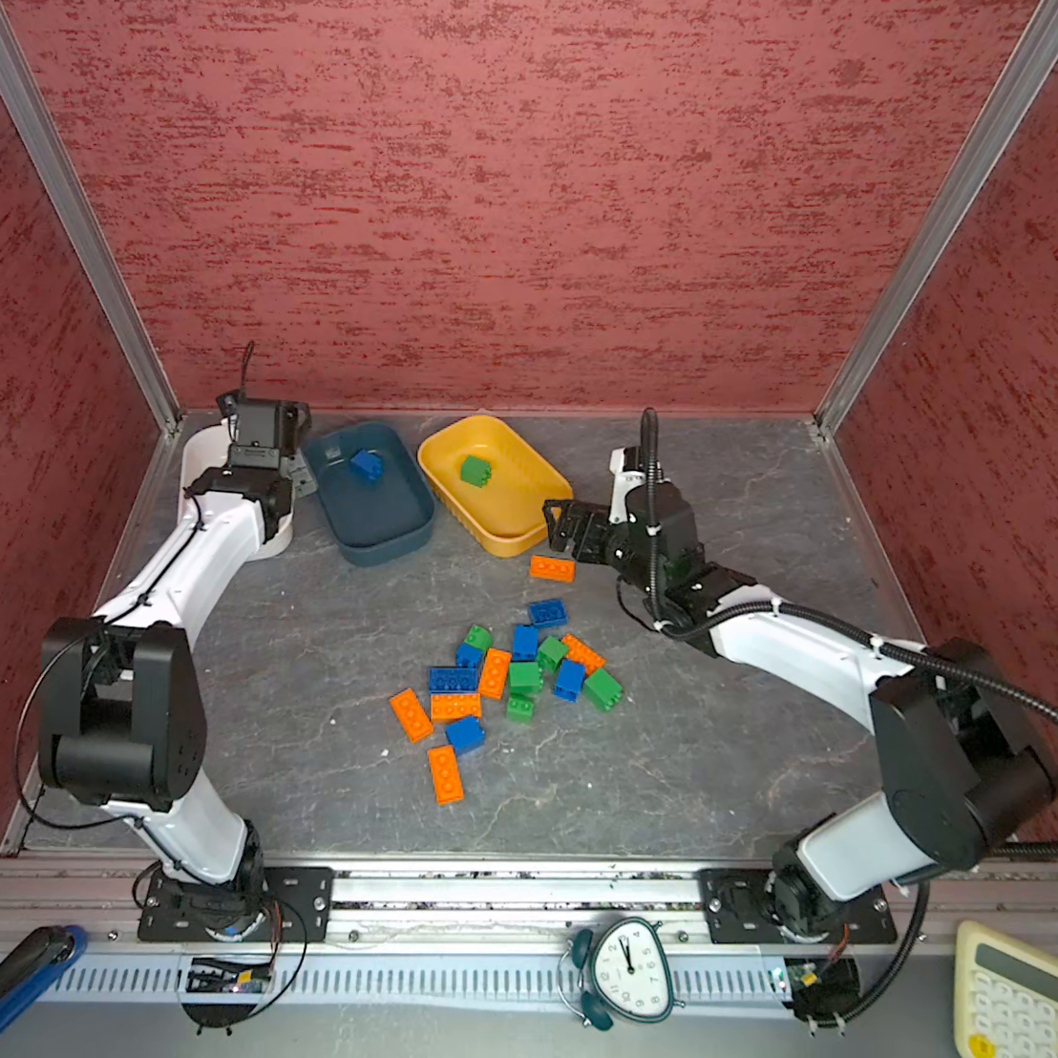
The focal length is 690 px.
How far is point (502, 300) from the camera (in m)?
1.08
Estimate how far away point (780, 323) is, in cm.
111.3
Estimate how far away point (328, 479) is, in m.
1.13
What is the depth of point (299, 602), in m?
1.01
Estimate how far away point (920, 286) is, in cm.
103.0
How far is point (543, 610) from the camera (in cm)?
97.2
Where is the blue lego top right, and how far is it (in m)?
(543, 613), 0.975 m
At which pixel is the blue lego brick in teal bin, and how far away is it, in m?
(367, 465), 1.145 m
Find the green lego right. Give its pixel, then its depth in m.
(602, 686), 0.899 m
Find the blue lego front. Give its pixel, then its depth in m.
(468, 734), 0.878 m
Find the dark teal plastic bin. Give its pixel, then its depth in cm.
(410, 507), 110.0 cm
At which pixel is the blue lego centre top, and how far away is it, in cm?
(524, 641), 94.8 cm
